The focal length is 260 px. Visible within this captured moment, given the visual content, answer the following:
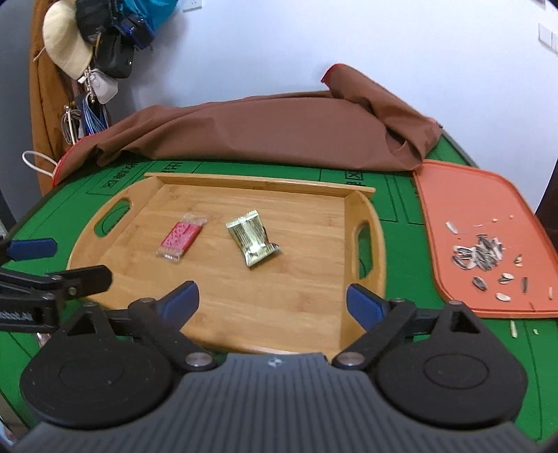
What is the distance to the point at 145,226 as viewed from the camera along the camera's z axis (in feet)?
1.090

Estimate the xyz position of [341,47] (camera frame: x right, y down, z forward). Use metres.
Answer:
(0.231, -0.609, 0.740)

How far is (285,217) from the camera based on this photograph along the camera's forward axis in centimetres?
33.7

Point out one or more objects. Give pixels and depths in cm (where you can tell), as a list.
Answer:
- rumpled brown cloth (279, 129): 48.3 cm
- gold-green snack packet (252, 238): 28.8 cm
- orange board (465, 197): 36.9 cm
- hat (66, 45)
- wooden tray (366, 206): 30.7 cm
- red snack packet (182, 237): 30.2 cm

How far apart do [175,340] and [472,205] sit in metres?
0.469

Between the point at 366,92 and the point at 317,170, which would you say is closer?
the point at 317,170

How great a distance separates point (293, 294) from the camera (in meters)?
0.246

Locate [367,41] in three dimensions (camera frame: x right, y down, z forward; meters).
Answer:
(0.320, -0.626, 0.702)

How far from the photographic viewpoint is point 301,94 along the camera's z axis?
2.045 feet

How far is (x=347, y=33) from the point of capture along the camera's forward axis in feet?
2.299

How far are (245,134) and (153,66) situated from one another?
2.691 feet

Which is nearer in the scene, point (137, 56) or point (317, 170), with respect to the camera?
point (317, 170)

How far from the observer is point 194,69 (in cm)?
89.4

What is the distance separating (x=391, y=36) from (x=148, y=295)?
3.249ft

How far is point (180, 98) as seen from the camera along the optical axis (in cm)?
98.7

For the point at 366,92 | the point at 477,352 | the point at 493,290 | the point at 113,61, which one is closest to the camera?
the point at 477,352

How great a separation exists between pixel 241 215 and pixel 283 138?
20.7cm

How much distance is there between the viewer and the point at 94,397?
35 millimetres
